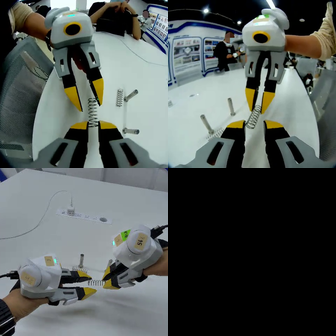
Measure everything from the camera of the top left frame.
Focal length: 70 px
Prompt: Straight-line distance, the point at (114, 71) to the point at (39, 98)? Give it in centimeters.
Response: Approx. 30.4 cm

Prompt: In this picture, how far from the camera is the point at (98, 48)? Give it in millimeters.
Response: Approx. 316 mm

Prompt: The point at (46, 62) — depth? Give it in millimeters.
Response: Approx. 236 mm

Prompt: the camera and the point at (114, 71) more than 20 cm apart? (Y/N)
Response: Y

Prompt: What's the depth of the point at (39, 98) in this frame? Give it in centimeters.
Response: Approx. 25.2 cm

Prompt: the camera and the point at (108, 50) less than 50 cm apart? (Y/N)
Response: Y

